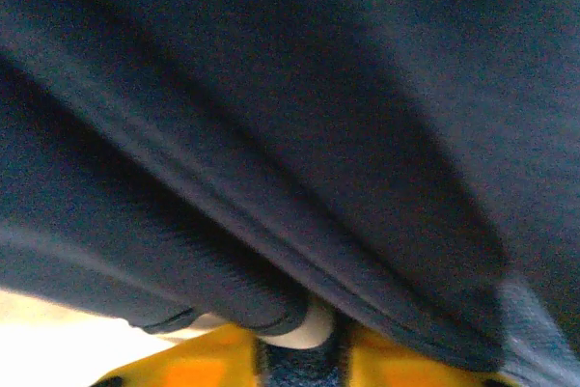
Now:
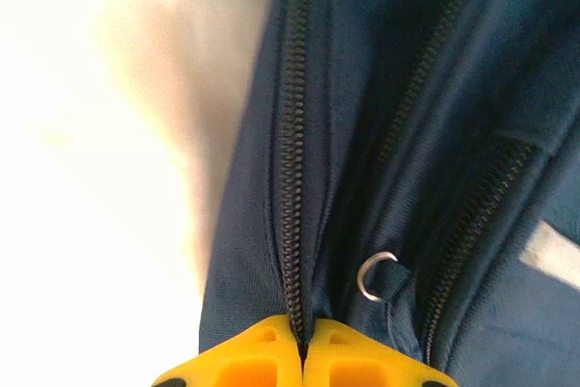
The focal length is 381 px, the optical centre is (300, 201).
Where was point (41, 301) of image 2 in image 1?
out of view
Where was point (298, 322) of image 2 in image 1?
on the gripper
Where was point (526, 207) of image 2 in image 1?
out of view
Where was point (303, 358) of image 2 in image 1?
on the gripper
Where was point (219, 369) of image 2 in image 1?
on the gripper
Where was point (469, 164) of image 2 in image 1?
out of view
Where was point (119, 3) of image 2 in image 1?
out of view
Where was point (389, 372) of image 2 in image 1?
on the gripper
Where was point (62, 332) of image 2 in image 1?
out of view
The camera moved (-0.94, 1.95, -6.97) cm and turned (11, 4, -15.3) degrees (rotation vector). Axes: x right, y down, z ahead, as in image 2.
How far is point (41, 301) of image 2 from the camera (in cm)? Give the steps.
Match in image 1: out of view, so can't triangulate
Depth ~ 13.8 cm
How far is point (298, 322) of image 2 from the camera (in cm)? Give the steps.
Match in image 1: it moves with the camera, so can't triangulate
Depth ~ 8.5 cm
